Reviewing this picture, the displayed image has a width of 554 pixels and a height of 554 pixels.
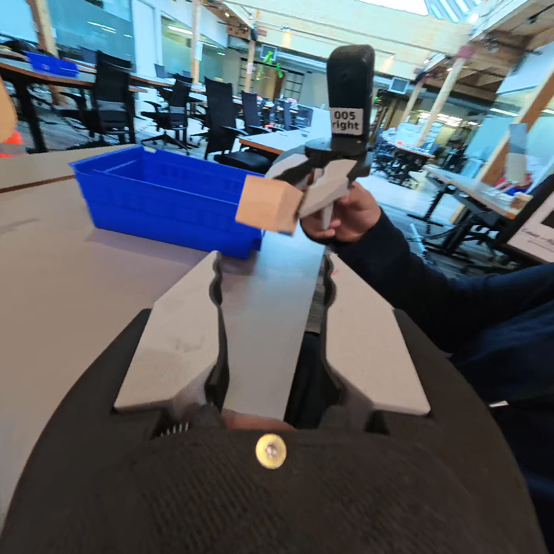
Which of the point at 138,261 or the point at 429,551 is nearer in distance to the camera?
the point at 429,551

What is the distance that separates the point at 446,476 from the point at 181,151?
186.77 inches

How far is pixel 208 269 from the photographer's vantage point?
0.11m

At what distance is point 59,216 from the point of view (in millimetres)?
422

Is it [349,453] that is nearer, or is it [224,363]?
[349,453]

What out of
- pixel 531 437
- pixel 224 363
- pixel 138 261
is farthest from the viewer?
pixel 138 261

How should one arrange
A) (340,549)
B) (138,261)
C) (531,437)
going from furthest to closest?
(138,261), (531,437), (340,549)

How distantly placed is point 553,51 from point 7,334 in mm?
7521

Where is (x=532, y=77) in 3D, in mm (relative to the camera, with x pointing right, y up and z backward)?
(4687, 3699, -4671)

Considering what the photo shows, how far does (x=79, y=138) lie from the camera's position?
3339 millimetres

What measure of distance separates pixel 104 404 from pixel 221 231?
365 mm

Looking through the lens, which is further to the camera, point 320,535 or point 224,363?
point 224,363

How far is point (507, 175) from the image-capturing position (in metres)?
2.17

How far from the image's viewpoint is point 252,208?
198 mm

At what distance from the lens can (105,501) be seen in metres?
0.04

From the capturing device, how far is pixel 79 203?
18.65 inches

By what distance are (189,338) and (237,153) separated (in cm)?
266.4

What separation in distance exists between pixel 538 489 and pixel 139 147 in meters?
0.73

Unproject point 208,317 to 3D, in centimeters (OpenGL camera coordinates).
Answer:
(-2.4, -1.4, -8.8)

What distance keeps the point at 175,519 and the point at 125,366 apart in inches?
1.63

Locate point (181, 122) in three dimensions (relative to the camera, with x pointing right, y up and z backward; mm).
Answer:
(-1444, 2321, -3721)

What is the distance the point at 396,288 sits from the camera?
0.39 m

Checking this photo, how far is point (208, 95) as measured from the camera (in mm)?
2041
